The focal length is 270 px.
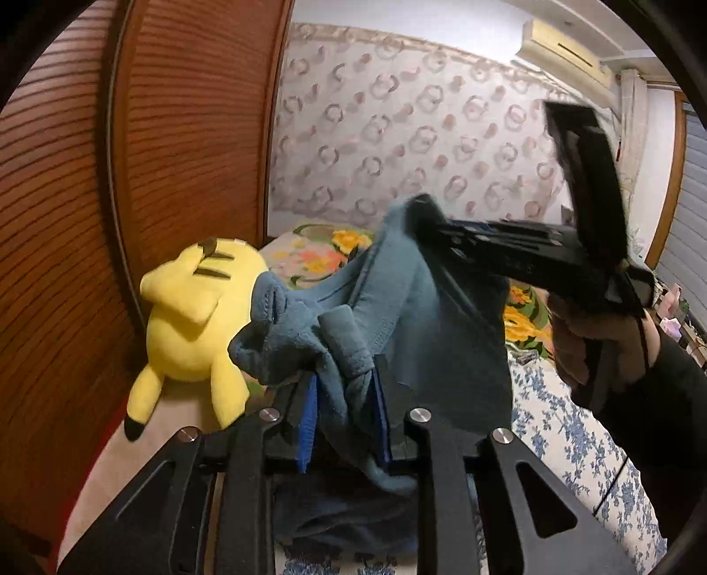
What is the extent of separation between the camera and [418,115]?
4.950ft

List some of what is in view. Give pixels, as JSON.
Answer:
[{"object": "blue pants", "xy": [398, 319]}]

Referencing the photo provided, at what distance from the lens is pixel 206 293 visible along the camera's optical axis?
42.5 cm

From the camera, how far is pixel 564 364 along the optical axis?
165 millimetres

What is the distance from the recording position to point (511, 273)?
14.2cm

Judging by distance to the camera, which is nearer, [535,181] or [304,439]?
[304,439]

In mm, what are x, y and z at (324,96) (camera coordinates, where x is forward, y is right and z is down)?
(1527, -162, -1405)

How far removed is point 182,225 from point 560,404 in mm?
888

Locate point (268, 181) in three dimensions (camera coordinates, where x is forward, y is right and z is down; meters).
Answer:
(1.021, -0.326, -0.479)

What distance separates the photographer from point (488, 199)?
5.629 ft

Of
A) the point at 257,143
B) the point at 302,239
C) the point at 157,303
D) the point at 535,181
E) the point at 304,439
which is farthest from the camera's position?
the point at 535,181

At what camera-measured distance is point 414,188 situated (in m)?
1.783

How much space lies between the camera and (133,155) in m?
0.373

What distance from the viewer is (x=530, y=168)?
59.39 inches

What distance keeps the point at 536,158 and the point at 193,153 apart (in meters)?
2.102

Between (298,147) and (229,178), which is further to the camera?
(298,147)

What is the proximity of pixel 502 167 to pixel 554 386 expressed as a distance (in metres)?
1.829

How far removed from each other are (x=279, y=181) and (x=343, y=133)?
606 millimetres
